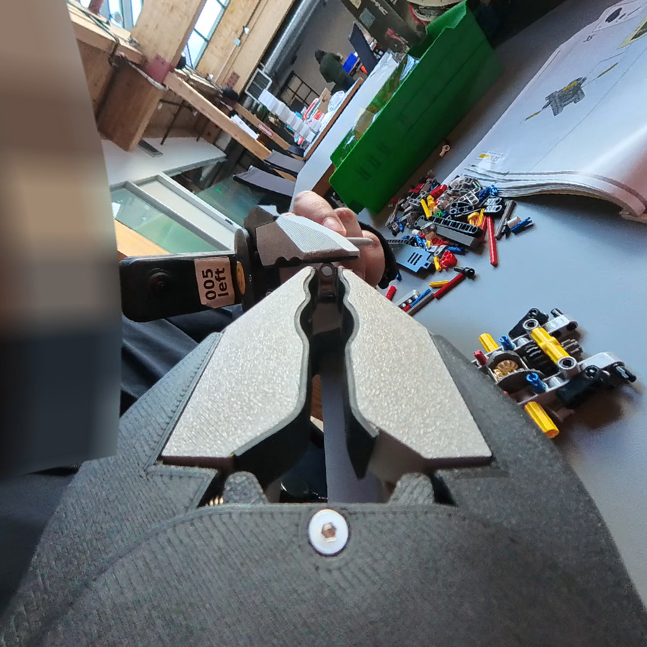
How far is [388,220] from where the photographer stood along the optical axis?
1.574 ft

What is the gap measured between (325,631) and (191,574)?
0.02 m

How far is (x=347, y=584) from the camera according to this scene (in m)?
0.05

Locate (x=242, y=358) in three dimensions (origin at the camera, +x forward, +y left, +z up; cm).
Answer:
(8.8, 2.1, -0.8)

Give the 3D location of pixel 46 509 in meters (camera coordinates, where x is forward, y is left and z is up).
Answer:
(0.246, 0.194, -0.128)

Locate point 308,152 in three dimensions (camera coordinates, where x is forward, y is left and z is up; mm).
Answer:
(2992, 140, 1598)

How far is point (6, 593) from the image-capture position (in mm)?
209

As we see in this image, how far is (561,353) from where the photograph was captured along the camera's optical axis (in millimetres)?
164

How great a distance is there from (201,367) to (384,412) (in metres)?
0.05

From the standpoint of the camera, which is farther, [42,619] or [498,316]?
[498,316]

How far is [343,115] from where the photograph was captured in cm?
160.7

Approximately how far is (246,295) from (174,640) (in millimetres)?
219

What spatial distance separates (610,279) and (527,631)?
0.661 ft

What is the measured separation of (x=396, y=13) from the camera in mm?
563

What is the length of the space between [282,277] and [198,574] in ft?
0.65

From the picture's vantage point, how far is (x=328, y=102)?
3752mm

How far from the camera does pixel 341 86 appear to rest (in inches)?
149.21

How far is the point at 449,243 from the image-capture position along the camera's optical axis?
0.32 m

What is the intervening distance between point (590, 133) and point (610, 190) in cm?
7.5
